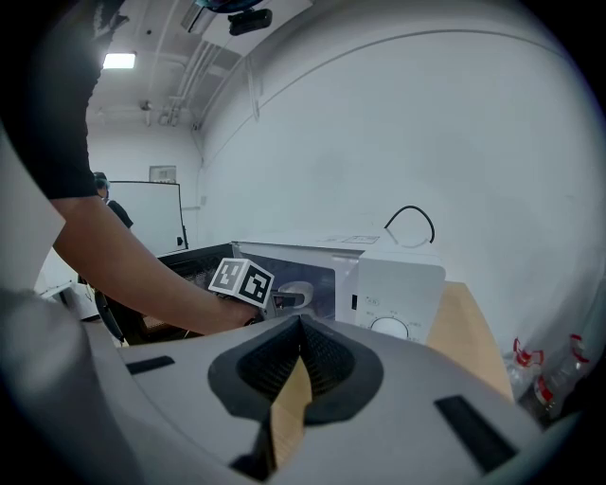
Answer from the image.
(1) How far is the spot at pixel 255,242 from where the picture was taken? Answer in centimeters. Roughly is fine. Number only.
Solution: 31
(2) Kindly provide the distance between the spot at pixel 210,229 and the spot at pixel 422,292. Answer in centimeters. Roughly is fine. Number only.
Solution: 243
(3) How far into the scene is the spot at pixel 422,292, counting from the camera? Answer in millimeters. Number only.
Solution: 96
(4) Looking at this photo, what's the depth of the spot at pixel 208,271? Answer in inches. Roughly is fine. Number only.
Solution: 12
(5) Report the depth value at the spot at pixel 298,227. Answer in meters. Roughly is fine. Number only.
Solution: 0.94
